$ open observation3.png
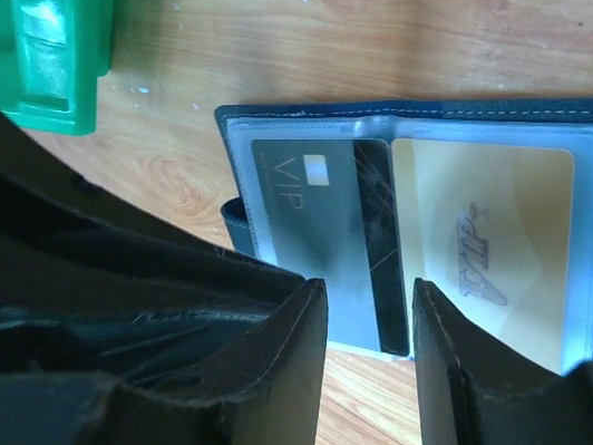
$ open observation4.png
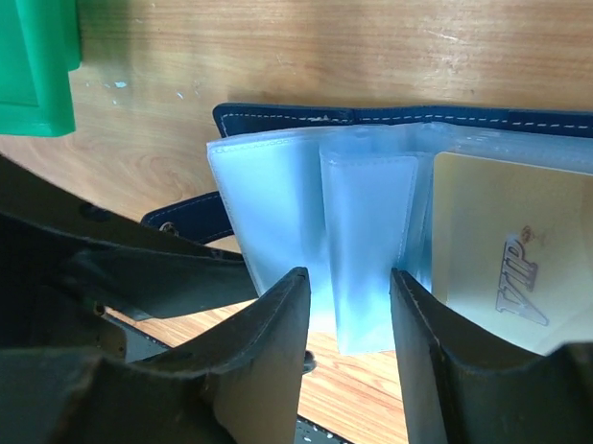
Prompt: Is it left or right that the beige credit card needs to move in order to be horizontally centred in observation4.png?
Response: Left.

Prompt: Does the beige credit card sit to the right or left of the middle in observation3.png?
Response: Right.

